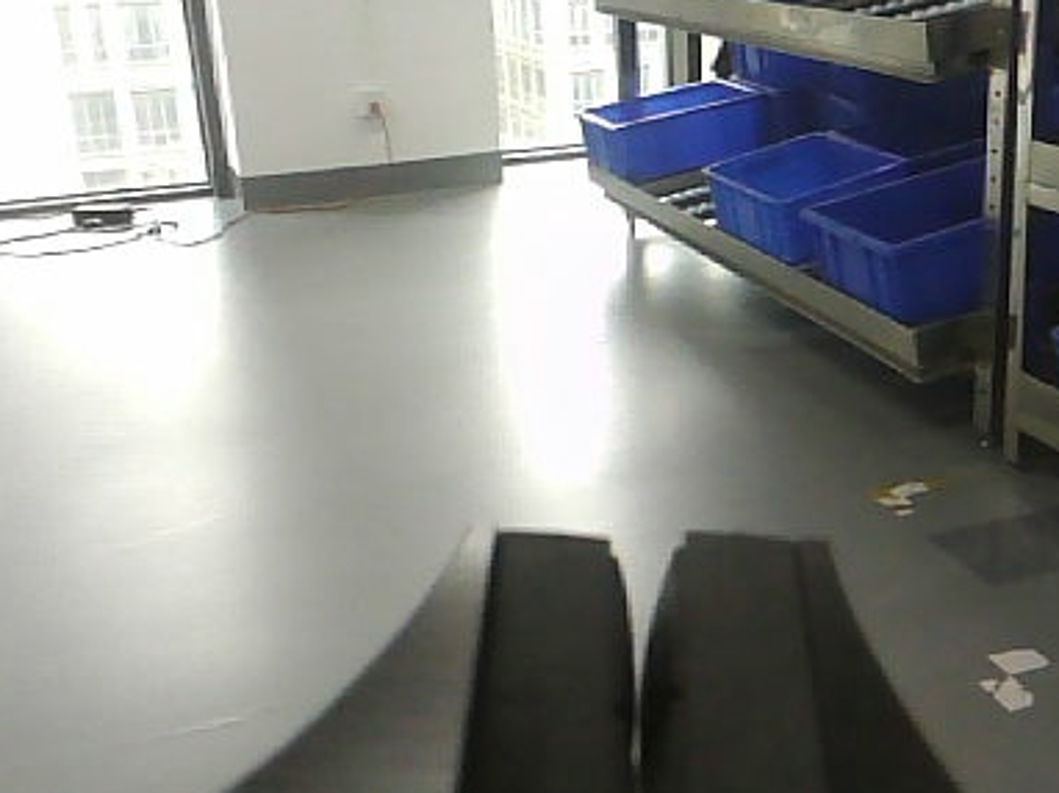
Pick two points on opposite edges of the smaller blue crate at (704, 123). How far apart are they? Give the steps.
Physical span ≈ 50.7 cm
Edge pixels: (590, 152), (775, 106)
Apparent span = sqrt((775 - 590)^2 + (152 - 106)^2) = 191 px
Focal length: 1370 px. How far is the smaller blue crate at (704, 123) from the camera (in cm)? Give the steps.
Distance from the camera = focal length * physical span / apparent span = 1370 * 50.7 / 191 = 363.7 cm
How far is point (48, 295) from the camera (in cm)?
348.4
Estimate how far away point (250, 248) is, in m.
3.861
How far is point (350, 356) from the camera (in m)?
2.958
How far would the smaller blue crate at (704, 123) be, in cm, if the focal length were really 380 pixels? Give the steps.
Distance from the camera = focal length * physical span / apparent span = 380 * 50.7 / 191 = 100.9 cm
